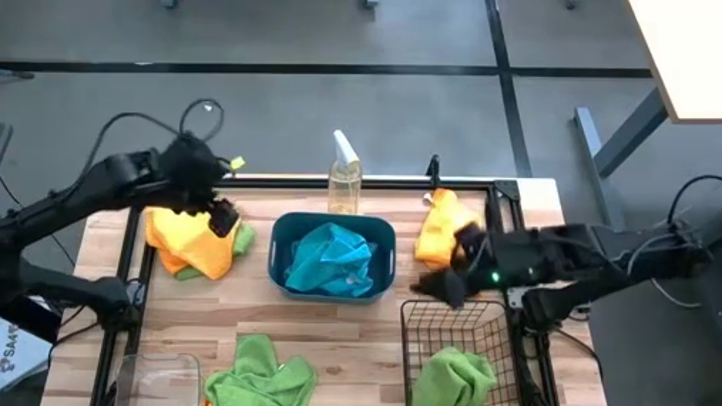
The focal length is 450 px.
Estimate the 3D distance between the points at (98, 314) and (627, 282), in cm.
98.7
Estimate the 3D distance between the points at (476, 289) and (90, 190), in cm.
59.4
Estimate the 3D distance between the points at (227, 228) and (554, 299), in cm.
64.6
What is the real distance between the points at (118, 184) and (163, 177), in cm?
6.6
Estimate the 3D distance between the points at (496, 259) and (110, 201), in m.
0.575
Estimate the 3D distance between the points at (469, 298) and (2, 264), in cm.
67.5
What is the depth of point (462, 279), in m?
0.635
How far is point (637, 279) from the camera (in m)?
0.784
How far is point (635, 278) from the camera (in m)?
0.785
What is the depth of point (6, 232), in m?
0.637
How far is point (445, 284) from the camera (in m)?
0.643
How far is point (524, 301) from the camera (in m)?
0.932
